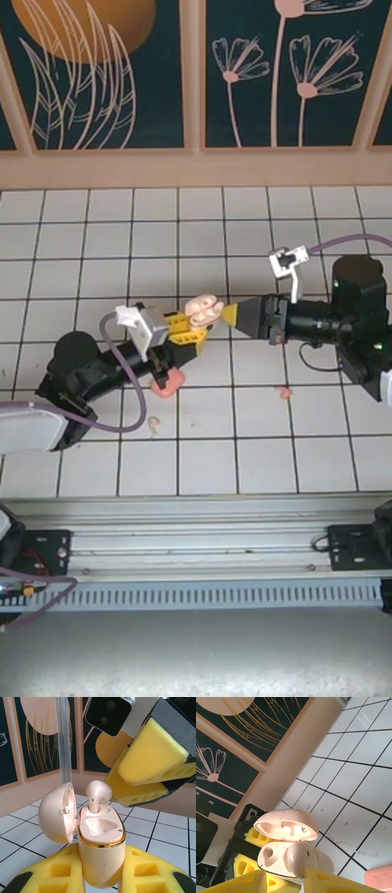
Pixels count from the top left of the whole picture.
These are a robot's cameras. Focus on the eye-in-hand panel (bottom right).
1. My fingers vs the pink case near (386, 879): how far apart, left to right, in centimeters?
Right by 15.5 centimeters
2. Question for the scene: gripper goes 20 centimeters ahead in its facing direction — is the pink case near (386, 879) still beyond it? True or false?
False
